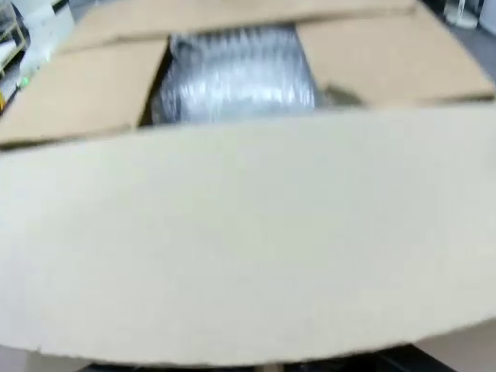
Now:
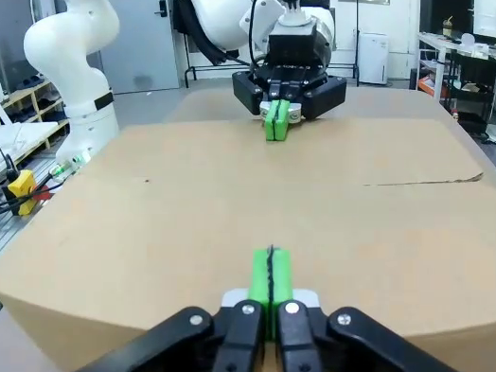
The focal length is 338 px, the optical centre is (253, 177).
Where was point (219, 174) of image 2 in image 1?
[186, 20]
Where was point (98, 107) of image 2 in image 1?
[56, 11]
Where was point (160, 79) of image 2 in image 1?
out of view
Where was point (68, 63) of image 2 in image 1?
out of view
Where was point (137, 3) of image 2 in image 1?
out of view
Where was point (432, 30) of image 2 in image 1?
out of view
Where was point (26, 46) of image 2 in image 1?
out of view
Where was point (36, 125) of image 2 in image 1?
out of view
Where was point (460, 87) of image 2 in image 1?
out of view
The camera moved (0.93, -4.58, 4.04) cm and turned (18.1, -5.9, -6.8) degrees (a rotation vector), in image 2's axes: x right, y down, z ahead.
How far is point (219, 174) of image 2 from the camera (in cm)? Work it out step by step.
Same point in image 1: (186, 20)
Lens distortion: too large to triangulate
Depth by eye: about 25.4 cm
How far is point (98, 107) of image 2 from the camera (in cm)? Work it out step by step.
Same point in image 1: (56, 11)
Lens distortion: too large to triangulate
Depth by eye: about 66.0 cm
